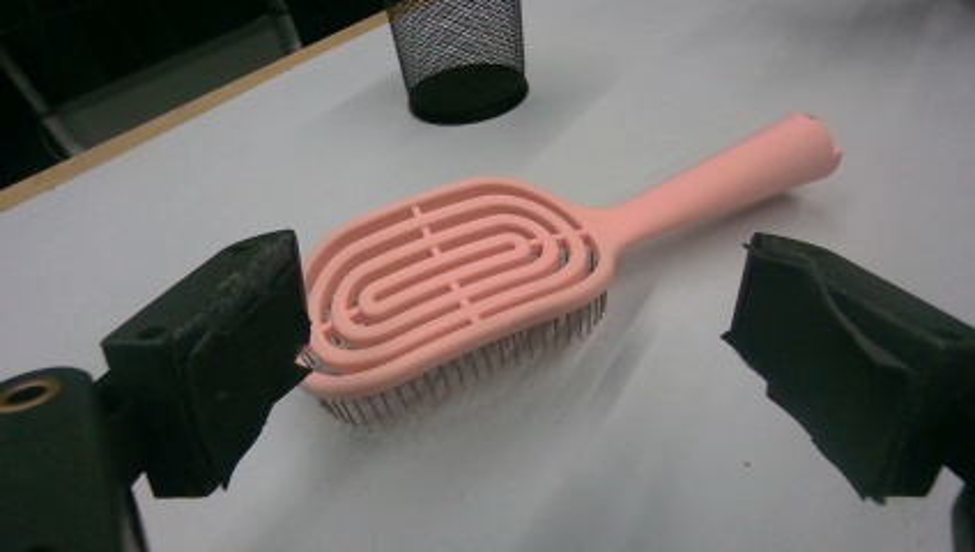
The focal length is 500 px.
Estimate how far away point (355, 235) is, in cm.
18.3
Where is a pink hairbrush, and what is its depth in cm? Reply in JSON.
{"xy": [458, 281], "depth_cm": 16.7}
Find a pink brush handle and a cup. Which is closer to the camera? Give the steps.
Pink brush handle: pixel (787, 155), depth ≈ 19.8 cm
Cup: pixel (458, 40), depth ≈ 29.2 cm
Compare the depths: 19.8 < 29.2
Closer: pink brush handle
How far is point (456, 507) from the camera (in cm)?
14.4
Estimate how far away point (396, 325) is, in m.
0.156
